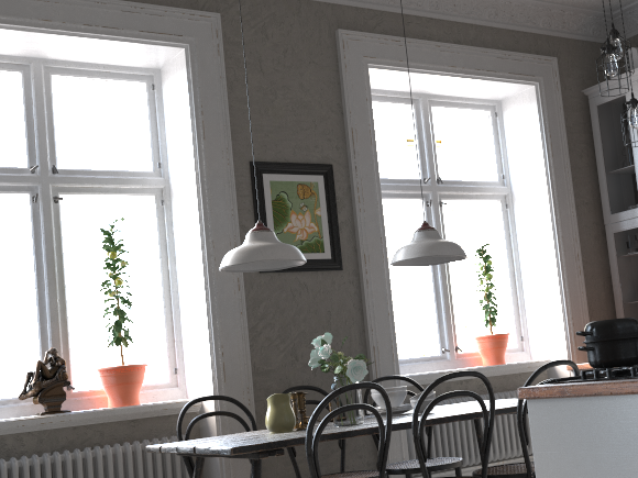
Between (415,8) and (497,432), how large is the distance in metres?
2.74

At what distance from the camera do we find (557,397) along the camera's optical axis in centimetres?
281

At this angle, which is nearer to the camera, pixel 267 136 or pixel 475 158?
pixel 267 136

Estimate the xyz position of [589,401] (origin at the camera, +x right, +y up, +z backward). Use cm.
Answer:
(77, -46, -271)

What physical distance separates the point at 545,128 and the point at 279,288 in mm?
2330

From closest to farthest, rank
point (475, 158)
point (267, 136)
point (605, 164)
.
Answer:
point (267, 136)
point (605, 164)
point (475, 158)

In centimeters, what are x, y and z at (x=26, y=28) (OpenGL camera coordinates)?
(-141, 102, -493)

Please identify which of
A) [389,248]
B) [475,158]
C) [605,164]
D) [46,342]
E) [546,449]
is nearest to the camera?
[546,449]

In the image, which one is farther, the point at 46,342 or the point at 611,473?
the point at 46,342

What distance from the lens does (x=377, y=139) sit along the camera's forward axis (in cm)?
1073

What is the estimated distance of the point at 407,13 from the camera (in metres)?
6.12

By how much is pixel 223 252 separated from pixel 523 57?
2.63 metres

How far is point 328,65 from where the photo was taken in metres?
5.77

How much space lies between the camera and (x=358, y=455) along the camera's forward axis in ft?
17.8

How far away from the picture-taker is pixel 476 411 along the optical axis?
13.9 ft

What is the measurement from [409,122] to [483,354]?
511 cm

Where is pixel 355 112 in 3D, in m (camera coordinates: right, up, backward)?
(0.22, 0.74, -5.77)

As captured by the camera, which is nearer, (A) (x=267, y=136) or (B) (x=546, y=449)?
(B) (x=546, y=449)

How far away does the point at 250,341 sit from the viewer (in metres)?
5.23

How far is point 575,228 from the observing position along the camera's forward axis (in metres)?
6.50

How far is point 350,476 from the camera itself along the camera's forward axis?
4.88 metres

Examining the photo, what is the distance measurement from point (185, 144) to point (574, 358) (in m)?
2.90

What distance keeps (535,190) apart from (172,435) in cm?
298
